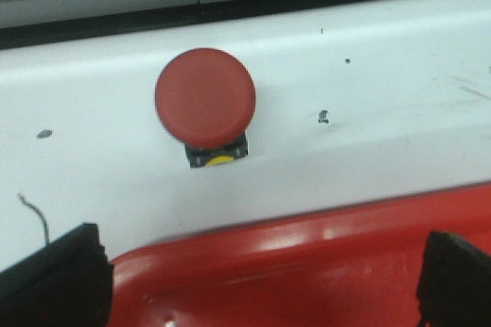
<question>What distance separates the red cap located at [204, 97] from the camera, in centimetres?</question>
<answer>18.0</answer>
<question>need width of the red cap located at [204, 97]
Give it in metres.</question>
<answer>0.039</answer>
